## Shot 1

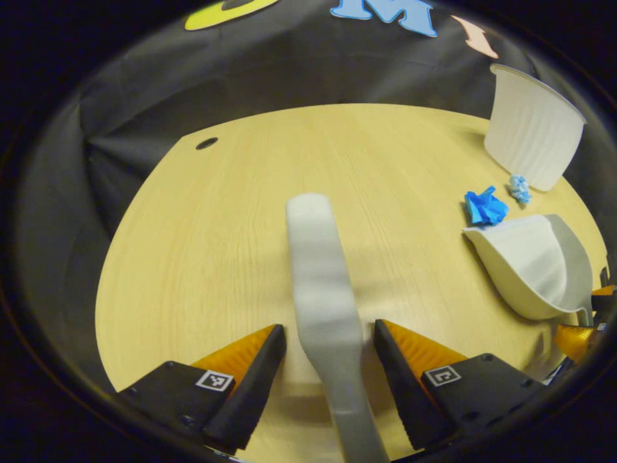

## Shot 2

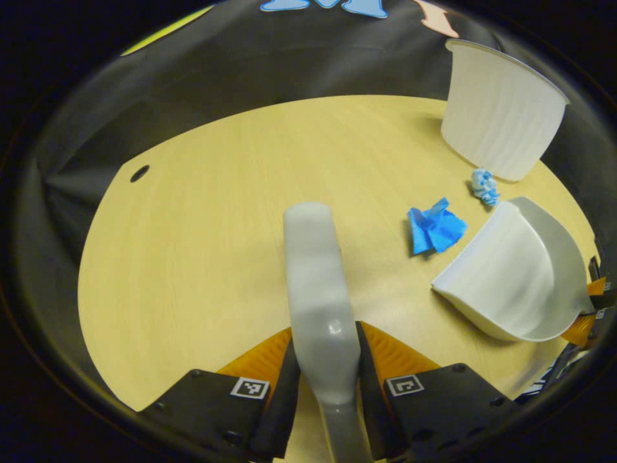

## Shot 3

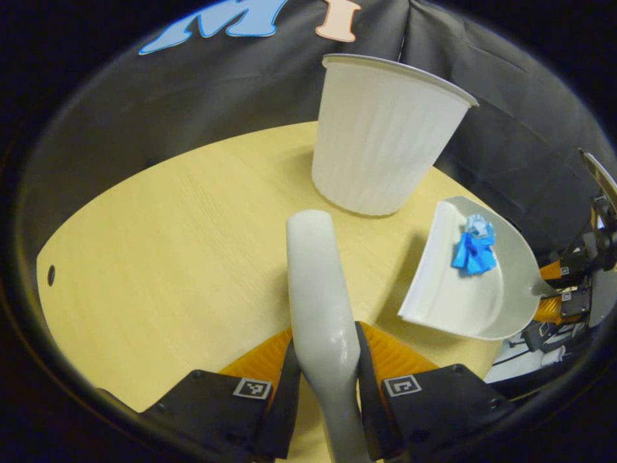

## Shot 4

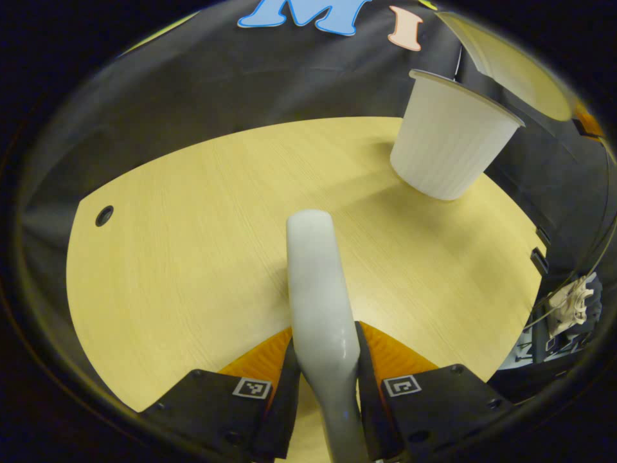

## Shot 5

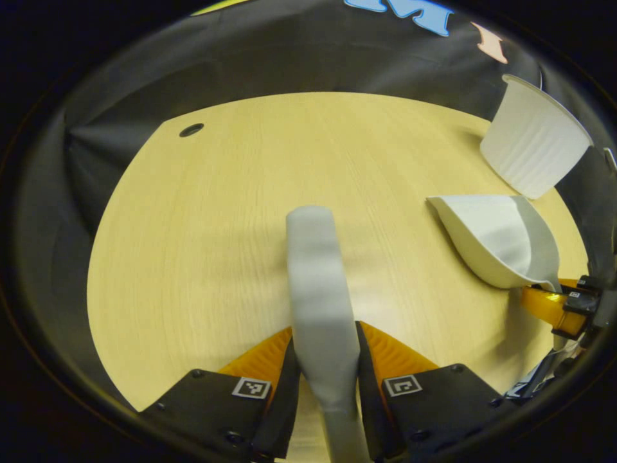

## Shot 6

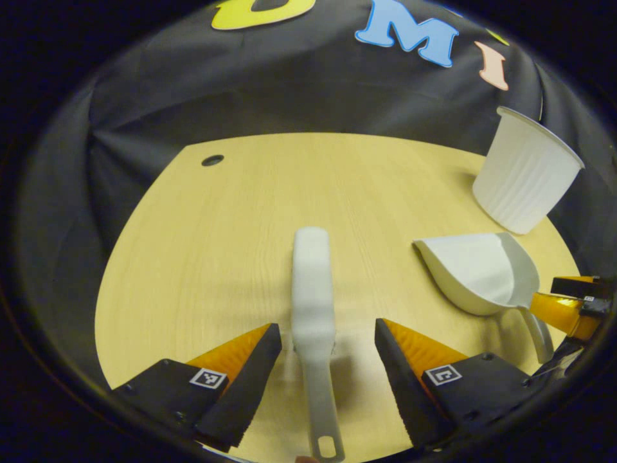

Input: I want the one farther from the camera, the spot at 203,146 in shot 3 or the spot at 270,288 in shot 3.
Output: The spot at 203,146 in shot 3.
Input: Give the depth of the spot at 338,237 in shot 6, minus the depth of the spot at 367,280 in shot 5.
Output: 3.5 inches.
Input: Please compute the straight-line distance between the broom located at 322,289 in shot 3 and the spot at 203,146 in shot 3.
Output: 19.7 inches.
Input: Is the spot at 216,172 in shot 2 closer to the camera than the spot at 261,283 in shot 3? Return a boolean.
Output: False
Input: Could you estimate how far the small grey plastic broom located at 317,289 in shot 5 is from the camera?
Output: 4.9 inches.
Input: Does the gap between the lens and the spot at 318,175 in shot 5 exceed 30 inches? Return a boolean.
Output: False
